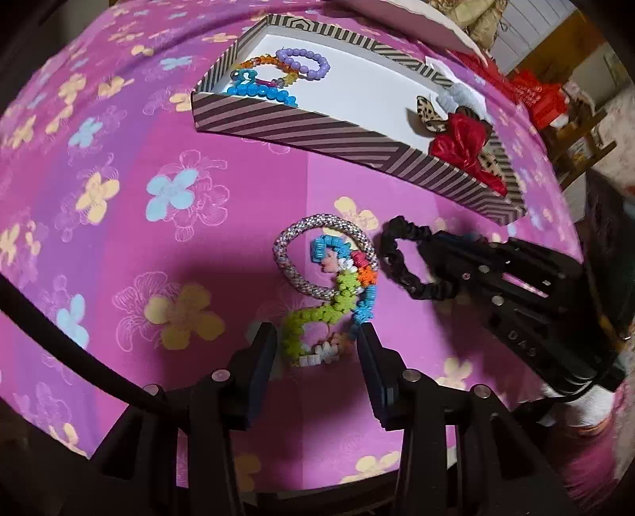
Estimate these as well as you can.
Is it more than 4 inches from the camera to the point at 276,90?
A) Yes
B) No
A
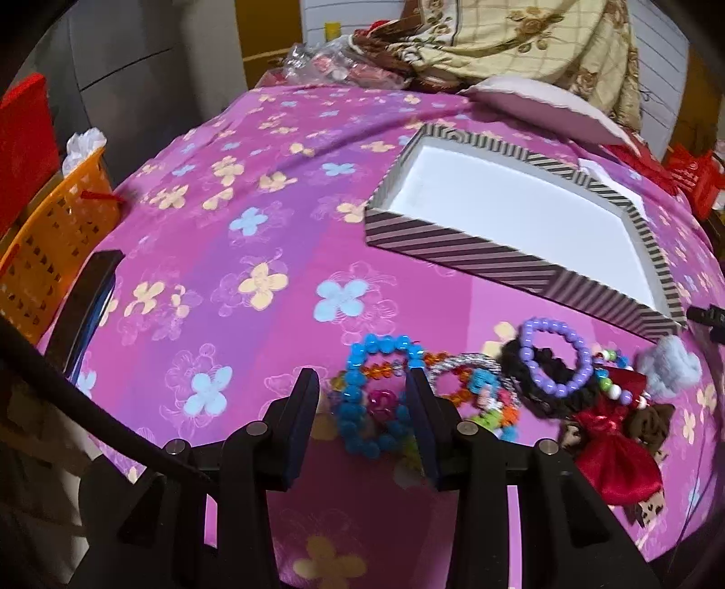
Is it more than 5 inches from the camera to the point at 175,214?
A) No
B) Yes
B
